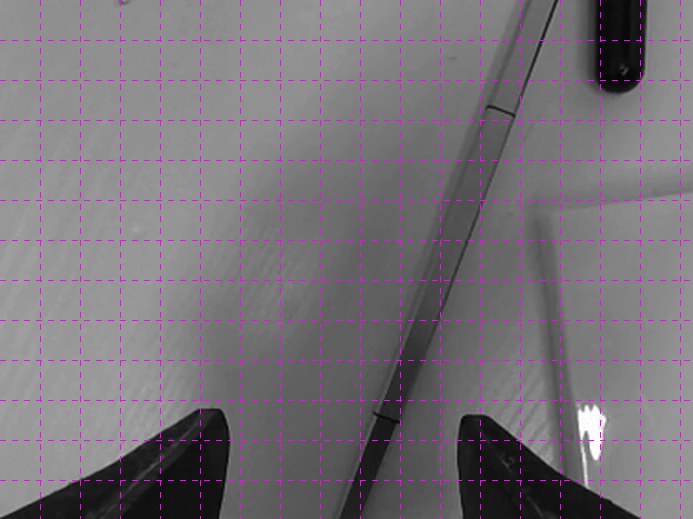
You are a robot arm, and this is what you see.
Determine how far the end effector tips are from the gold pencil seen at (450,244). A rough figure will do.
Approximately 5 centimeters

